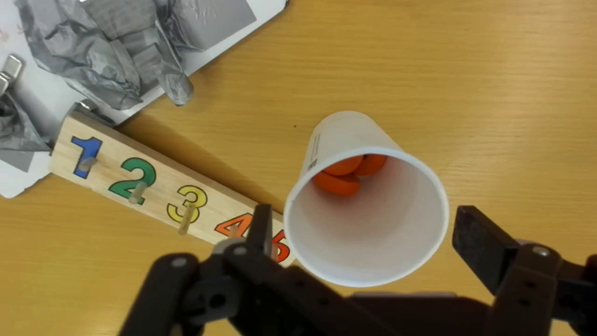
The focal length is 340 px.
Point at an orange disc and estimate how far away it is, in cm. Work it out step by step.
Pixel: (347, 167)
Edge pixels: (328, 173), (361, 161)
Size in pixels = √((361 − 328)² + (173 − 161)²) = 35 px
Real size ≈ 2.6 cm
Distance = focal length × real size / size in pixels = 340 × 2.6 / 35 = 25.3 cm
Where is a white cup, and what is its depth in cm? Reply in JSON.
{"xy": [364, 237], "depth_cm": 22.2}
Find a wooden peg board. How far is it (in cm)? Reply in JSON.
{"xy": [129, 164], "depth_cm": 25.8}
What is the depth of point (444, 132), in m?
0.27
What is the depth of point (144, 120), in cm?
27.1
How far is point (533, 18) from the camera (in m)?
0.23
